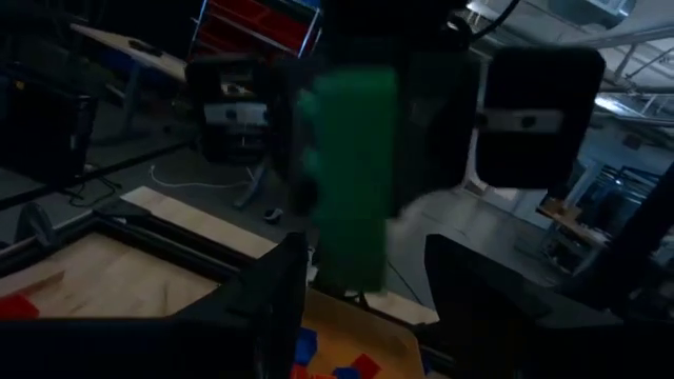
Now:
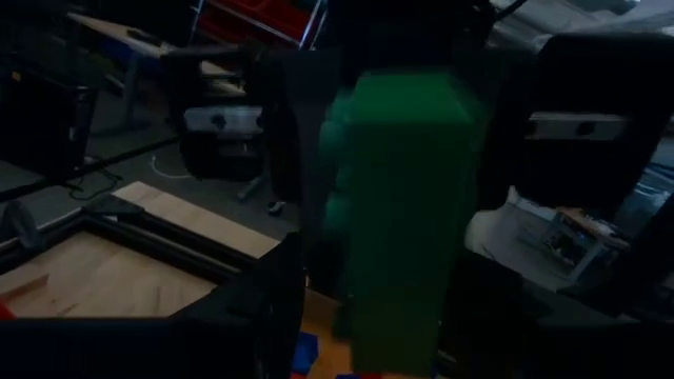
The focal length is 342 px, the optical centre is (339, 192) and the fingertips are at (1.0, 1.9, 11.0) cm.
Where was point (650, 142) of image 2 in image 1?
[579, 134]
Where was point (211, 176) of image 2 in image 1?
[222, 163]
